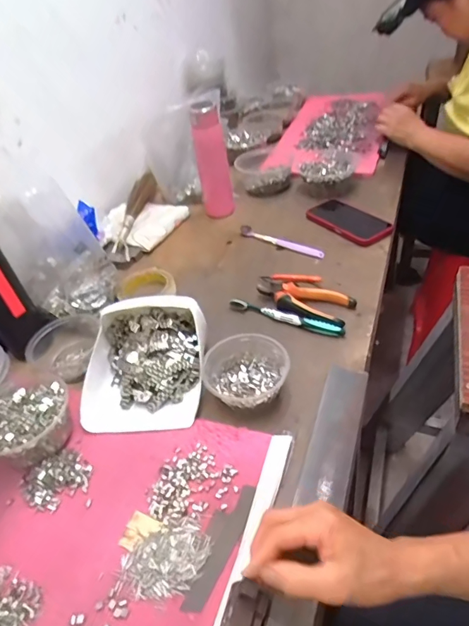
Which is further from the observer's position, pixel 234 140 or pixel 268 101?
pixel 268 101

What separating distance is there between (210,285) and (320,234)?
249 millimetres

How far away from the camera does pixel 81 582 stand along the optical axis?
1.343 feet

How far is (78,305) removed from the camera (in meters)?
0.68

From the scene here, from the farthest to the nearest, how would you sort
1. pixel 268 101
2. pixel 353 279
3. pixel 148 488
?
pixel 268 101 → pixel 353 279 → pixel 148 488

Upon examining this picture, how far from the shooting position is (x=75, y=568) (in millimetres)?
419

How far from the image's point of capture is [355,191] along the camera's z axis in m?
0.92

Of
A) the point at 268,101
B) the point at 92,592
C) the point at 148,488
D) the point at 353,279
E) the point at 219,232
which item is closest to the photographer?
the point at 92,592

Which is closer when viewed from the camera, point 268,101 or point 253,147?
point 253,147

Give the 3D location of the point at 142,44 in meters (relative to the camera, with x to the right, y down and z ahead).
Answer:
(-0.224, -0.654, 1.060)

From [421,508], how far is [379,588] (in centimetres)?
42.2

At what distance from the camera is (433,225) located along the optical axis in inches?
43.87

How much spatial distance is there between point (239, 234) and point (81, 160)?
450 millimetres

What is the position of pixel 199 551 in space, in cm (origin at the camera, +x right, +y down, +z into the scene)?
(-3.3, 22.7, 41.4)

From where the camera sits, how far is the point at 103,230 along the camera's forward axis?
838 millimetres

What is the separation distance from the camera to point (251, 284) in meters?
0.73

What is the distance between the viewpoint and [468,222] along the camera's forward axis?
1.07m

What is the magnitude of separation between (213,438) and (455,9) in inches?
41.61

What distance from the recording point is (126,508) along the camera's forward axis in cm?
46.0

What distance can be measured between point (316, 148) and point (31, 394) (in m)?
0.88

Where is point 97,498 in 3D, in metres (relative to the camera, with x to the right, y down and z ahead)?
(-0.148, 0.200, 0.470)

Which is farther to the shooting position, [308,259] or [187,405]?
[308,259]

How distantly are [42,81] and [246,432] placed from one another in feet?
2.77
